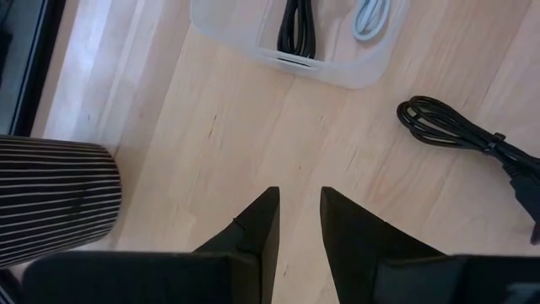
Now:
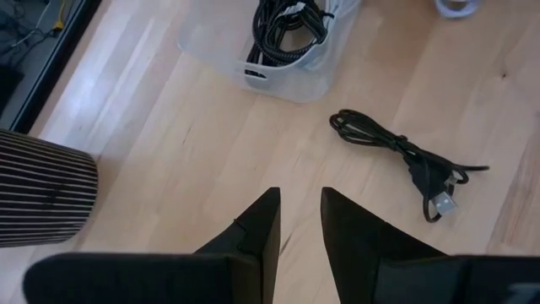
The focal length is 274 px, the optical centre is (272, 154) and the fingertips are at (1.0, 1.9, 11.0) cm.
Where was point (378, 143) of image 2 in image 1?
[464, 145]
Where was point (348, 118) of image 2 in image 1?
[421, 110]
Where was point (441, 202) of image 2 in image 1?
out of view
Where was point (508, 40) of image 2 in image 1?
out of view
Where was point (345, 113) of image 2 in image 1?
[418, 102]
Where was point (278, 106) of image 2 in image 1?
[324, 91]
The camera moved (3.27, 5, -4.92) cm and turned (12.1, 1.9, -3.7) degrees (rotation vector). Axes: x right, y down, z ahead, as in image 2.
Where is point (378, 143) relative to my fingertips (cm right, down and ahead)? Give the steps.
Match in image 1: (464, 145)
Lens distortion: small
Without the rotation = (464, 145) rotated by (-12.1, -1.9, 3.7) degrees = (453, 215)
Parallax in x = 453 - 378 = 75 px
Pixels from centre = 453 - 272 = 181 px
Depth = (focal length * move right - pixels from centre * move ahead) / parallax = (274 * 3.27 - 181 * (-4.92)) / 75 = (895.98 - (-890.52)) / 75 = 1786.5 / 75 = 23.8 cm
Right of the camera = (x - centre x) * depth / focal length = (378 - 272) * 23.8 / 274 = 9.2 cm
Down from the camera = (y - centre y) * depth / focal length = (143 - 154) * 23.8 / 274 = -1.0 cm
From the fingertips = (right, down, depth) - fingertips = (9.2, -1.0, 23.8) - (1.0, 1.9, 11.0) = (8.2, -2.9, 12.8) cm
Between the fingers? no
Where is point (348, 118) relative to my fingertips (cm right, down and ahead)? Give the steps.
Match in image 1: (421, 110)
Lens distortion: small
Without the rotation = (421, 110) rotated by (-12.1, -1.9, 3.7) degrees = (409, 178)
Parallax in x = 409 - 348 = 61 px
Pixels from centre = 409 - 272 = 137 px
Depth = (focal length * move right - pixels from centre * move ahead) / parallax = (274 * 3.27 - 137 * (-4.92)) / 61 = (895.98 - (-674.04)) / 61 = 1570.02 / 61 = 25.7 cm
Right of the camera = (x - centre x) * depth / focal length = (348 - 272) * 25.7 / 274 = 7.1 cm
Down from the camera = (y - centre y) * depth / focal length = (118 - 154) * 25.7 / 274 = -3.4 cm
From the fingertips = (right, down, depth) - fingertips = (7.1, -3.4, 25.7) - (1.0, 1.9, 11.0) = (6.1, -5.3, 14.7) cm
Between the fingers? no
